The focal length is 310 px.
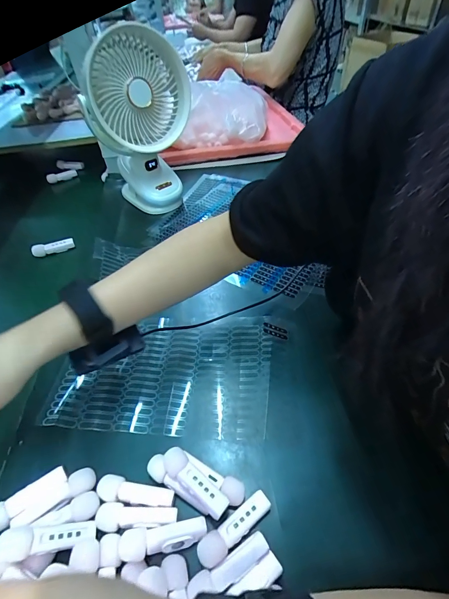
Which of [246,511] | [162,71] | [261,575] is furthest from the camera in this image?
[162,71]

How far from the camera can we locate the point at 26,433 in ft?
0.993

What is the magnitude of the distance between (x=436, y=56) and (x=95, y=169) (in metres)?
0.786

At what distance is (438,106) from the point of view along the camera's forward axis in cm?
15.8

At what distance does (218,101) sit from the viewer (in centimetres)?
67.3

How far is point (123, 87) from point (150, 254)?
0.319m

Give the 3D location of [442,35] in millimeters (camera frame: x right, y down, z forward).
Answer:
(118, -143, 168)

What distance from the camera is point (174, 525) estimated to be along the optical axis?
0.238 metres

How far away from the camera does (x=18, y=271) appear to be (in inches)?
20.09

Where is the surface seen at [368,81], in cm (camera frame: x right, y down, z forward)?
(9.3, -14.1, 20.1)

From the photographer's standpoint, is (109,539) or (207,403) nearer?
(109,539)

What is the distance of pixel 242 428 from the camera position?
0.299 m

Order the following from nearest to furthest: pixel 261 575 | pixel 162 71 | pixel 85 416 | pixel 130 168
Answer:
pixel 261 575 < pixel 85 416 < pixel 162 71 < pixel 130 168

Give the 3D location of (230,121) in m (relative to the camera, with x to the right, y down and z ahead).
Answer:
(0.012, -0.401, 0.698)

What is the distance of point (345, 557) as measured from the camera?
0.778 feet

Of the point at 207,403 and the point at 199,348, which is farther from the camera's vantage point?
the point at 199,348

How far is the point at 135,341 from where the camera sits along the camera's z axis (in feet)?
1.047

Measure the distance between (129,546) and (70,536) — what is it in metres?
0.046

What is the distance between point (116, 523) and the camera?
243 mm

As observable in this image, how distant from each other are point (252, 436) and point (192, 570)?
10.9 cm

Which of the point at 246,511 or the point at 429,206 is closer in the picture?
the point at 429,206

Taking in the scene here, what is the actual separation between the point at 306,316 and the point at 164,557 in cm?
28.4

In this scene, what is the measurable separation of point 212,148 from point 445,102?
631 mm
